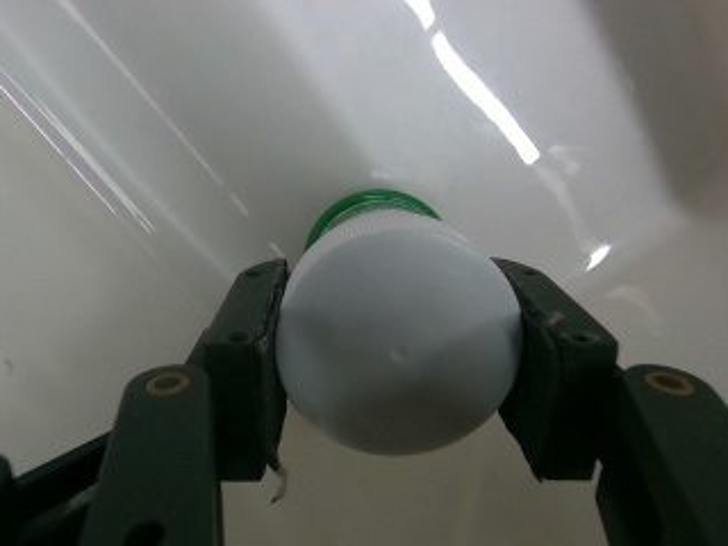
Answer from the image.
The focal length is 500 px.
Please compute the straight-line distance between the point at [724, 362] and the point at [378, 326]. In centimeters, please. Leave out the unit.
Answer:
13.1
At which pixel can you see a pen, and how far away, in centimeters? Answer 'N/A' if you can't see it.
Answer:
N/A
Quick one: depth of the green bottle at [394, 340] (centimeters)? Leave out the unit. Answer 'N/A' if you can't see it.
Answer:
8.1
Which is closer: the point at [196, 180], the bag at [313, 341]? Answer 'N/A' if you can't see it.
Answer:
N/A
